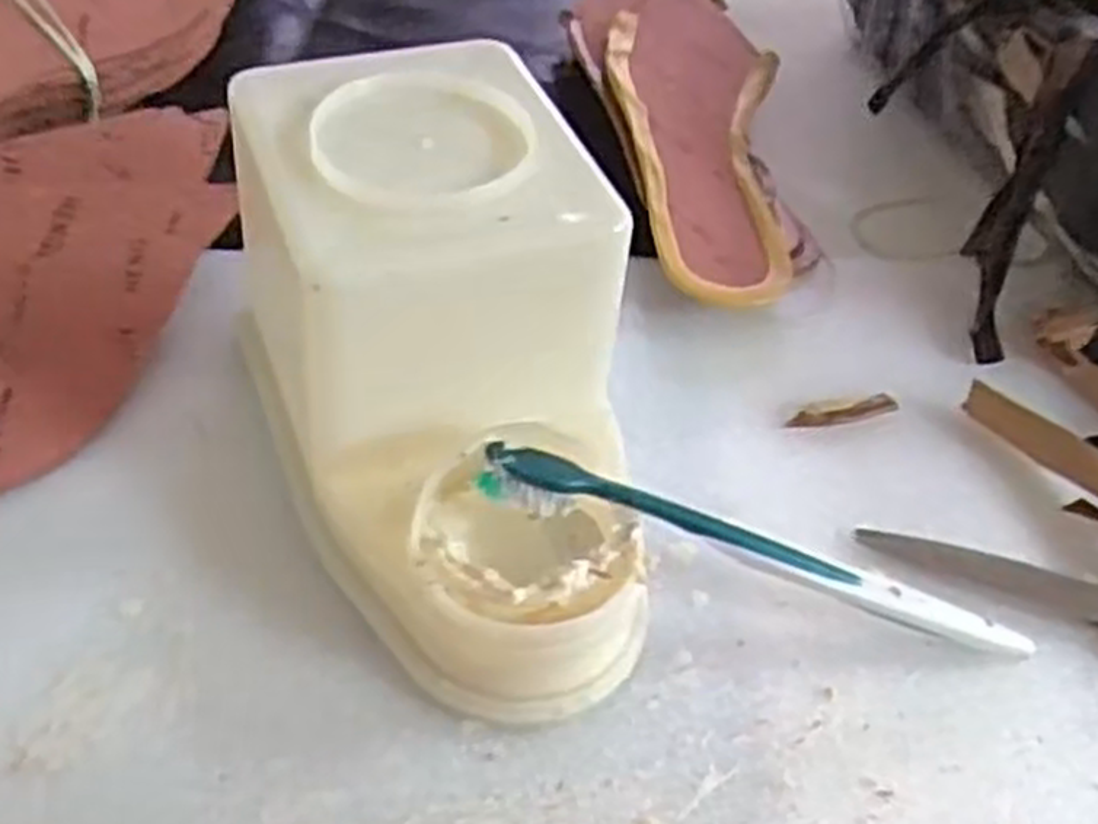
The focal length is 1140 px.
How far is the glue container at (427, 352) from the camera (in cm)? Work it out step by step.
Edge pixels: (423, 47), (461, 712)
True size across the view ≈ 20.7 cm
Size in the image = sqrt((461 - 423)^2 + (712 - 47)^2) = 666 px
Depth = focal length * true size / size in the image = 1140 * 20.7 / 666 = 35.4 cm
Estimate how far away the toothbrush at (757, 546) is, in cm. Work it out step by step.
Edge pixels: (484, 455), (1026, 654)
True size across the view ≈ 17.9 cm
Size in the image = sqrt((1026 - 484)^2 + (654 - 455)^2) = 577 px
Depth = focal length * true size / size in the image = 1140 * 17.9 / 577 = 35.4 cm
